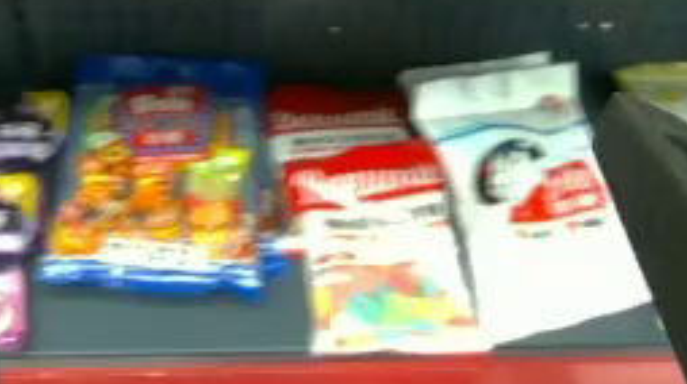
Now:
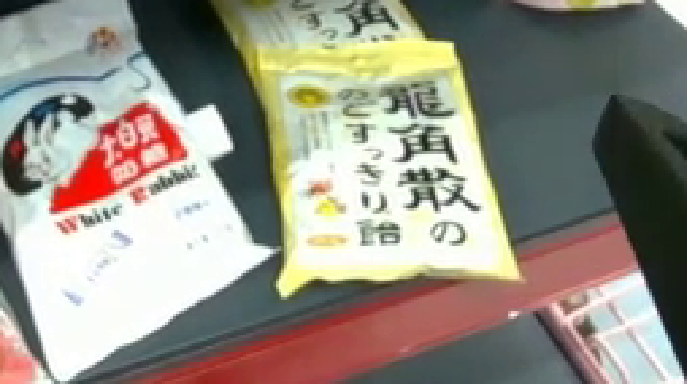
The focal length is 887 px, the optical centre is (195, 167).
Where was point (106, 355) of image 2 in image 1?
[530, 334]
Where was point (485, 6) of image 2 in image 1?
out of view
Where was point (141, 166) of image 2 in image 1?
[576, 206]
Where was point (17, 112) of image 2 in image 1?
[487, 144]
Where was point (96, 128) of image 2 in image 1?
[543, 170]
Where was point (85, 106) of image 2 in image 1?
[538, 152]
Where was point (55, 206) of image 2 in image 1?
[510, 219]
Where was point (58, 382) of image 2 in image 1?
[492, 343]
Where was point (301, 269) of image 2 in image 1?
out of view
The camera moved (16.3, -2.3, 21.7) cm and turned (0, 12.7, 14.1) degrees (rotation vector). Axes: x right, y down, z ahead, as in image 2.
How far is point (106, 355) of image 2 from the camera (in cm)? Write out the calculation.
Same point in image 1: (530, 334)
Lens distortion: small
Corrected for the turn = (530, 334) rotated by (0, -12.7, -14.1) degrees = (349, 266)
Disparity in x = 349 - 106 = 243 px
Pixels from centre = 349 - 195 = 154 px
Depth = (focal length * move right - pixels from centre * move ahead) / disparity = (887 * 16.3 - 154 * 21.7) / 243 = (14458.1 - 3341.8) / 243 = 11116.3 / 243 = 45.7 cm
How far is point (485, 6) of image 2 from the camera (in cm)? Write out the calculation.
Same point in image 1: out of view, so can't triangulate
Depth ~ 65.8 cm
